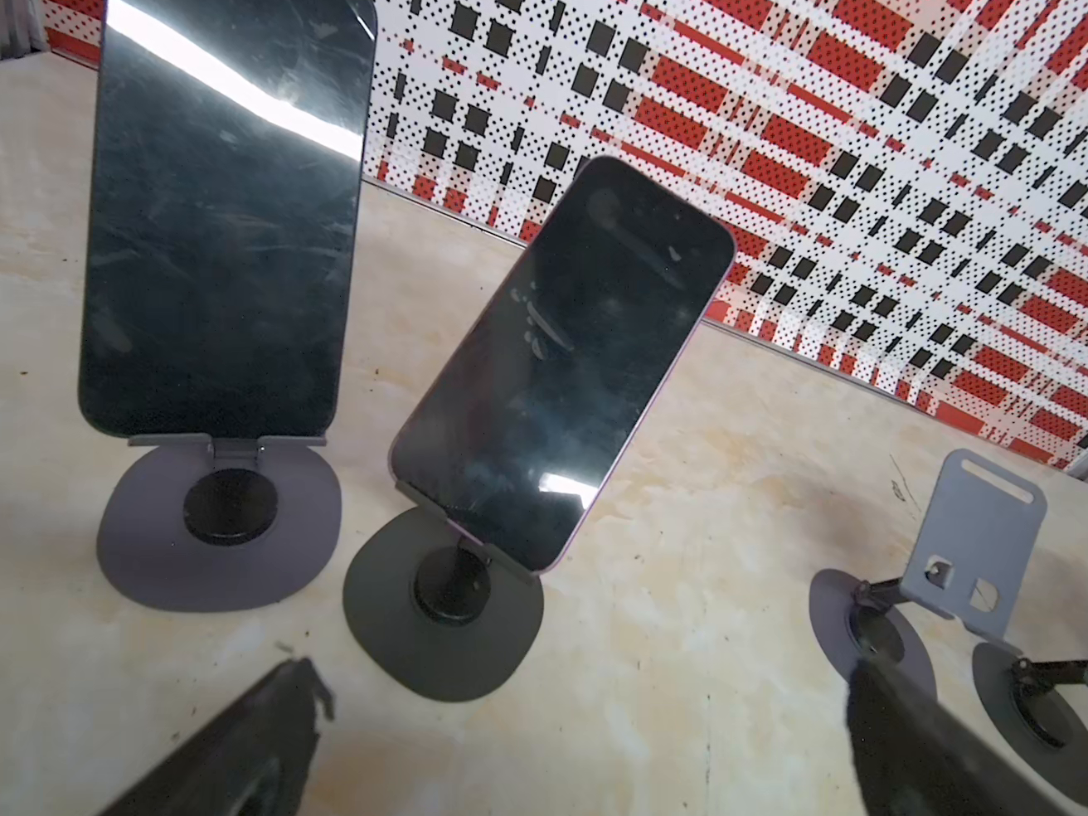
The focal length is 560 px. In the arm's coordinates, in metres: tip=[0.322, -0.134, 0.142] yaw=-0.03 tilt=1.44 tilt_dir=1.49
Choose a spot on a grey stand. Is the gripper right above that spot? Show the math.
Grey stand: at (219, 537)
Spot straight below the gripper: below the picture
Gap right in the picture ≈ -0.097 m
Gap up in the picture ≈ 0.100 m
Picture right, in the arm's axes = (cos(yaw), sin(yaw)) = (cos(-0.03), sin(-0.03)) = (1.000, -0.030)
Picture up, in the arm's axes = (-sin(yaw), cos(yaw)) = (0.030, 1.000)
Move = gap right × picture right + gap up × picture up = -0.097 × (1.000, -0.030) + 0.100 × (0.030, 1.000) = (-0.094, 0.103) m
Goal = tip + move = (0.322, -0.134) + (-0.094, 0.103) = (0.228, -0.031) m
Length of the move = √((-0.094)² + 0.103²) = 0.139 m
Lined up (within 0.02 m)? 0.139 ≥ 0.02, so no
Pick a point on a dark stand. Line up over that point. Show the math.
Dark stand: at (443, 614)
Spot straight below the gripper: below the picture
Gap right in the picture ≈ -0.006 m
Gap up in the picture ≈ 0.091 m
Picture right, in the arm's axes = (cos(yaw), sin(yaw)) = (cos(-0.03), sin(-0.03)) = (1.000, -0.030)
Picture up, in the arm's axes = (-sin(yaw), cos(yaw)) = (0.030, 1.000)
Move = gap right × picture right + gap up × picture up = -0.006 × (1.000, -0.030) + 0.091 × (0.030, 1.000) = (-0.003, 0.091) m
Goal = tip + move = (0.322, -0.134) + (-0.003, 0.091) = (0.319, -0.043) m
Length of the move = √((-0.003)² + 0.091²) = 0.091 m
Lined up to begin with (within 0.02 m)? 0.091 ≥ 0.02, so no
